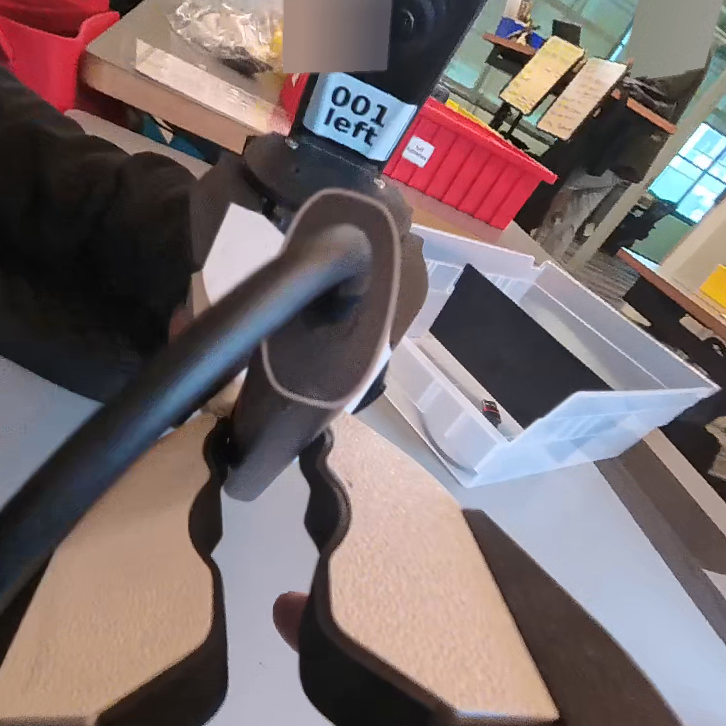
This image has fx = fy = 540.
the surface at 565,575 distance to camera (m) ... 0.372
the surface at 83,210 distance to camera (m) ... 0.296
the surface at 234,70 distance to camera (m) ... 1.022
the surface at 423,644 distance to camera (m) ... 0.068
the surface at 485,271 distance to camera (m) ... 0.593
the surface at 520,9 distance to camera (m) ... 3.890
